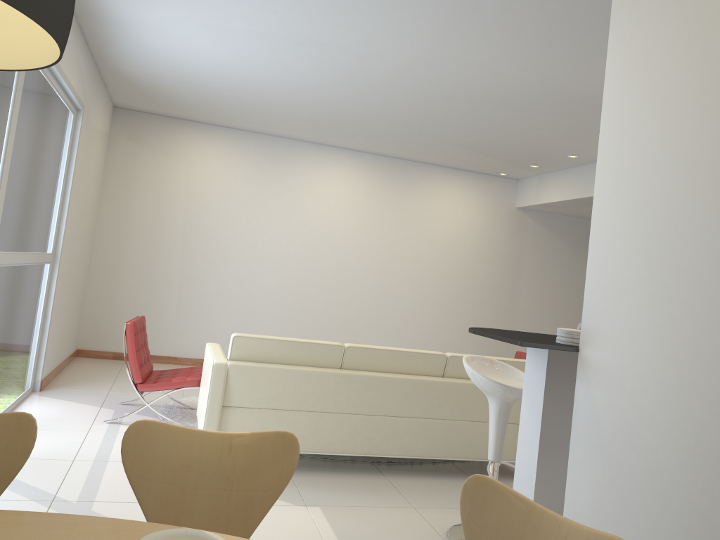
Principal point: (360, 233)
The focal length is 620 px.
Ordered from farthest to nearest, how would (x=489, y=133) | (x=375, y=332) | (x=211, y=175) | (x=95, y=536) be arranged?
(x=375, y=332)
(x=211, y=175)
(x=489, y=133)
(x=95, y=536)

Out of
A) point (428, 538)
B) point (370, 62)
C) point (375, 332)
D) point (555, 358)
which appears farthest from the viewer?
point (375, 332)

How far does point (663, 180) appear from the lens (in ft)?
7.44

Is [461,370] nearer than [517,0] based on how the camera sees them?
No

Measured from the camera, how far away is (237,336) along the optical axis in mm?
4135

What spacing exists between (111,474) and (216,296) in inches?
175

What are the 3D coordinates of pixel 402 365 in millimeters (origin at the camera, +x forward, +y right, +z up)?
(4483, 306, -956)

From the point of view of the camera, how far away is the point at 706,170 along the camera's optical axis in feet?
6.84

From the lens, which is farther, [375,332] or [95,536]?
[375,332]

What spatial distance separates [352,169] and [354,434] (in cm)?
502

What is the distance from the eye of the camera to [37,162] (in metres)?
4.72

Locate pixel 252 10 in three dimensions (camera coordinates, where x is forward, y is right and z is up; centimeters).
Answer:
(445, -77, 159)

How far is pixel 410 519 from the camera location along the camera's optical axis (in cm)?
372

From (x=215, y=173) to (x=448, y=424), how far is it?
5.05 meters

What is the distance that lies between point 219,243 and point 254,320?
44.7 inches

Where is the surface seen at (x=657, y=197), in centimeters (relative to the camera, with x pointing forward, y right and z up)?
(228, 109, 13)

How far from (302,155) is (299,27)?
4030 mm

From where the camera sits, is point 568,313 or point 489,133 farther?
point 568,313

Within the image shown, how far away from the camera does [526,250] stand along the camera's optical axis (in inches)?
377

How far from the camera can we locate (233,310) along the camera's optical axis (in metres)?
8.30

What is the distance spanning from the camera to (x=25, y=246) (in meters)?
4.73

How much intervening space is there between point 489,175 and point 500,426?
20.9ft

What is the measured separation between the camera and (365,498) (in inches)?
157
